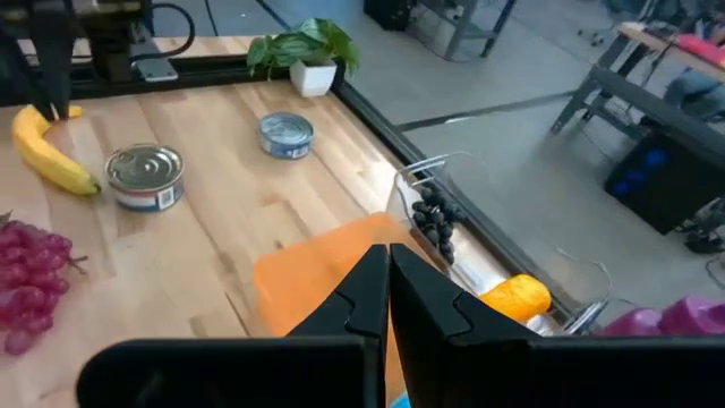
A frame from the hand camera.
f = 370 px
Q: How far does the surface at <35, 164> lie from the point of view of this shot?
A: 43.4 cm
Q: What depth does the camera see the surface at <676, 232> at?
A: 236.4 cm
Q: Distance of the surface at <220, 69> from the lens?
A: 68.0 cm
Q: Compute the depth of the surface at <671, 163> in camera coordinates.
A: 215.5 cm
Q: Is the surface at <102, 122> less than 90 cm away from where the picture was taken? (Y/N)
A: Y
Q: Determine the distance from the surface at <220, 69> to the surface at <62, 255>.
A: 44.3 cm
